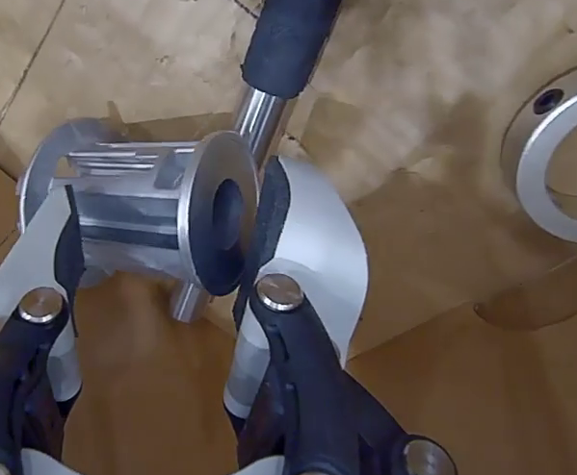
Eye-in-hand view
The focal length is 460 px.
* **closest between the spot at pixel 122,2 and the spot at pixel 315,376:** spot at pixel 315,376
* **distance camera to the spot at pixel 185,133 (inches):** 6.5
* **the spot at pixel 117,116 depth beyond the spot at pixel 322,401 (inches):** 3.5
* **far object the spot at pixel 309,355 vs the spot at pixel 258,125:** spot at pixel 258,125
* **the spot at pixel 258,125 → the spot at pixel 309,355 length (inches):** 3.2
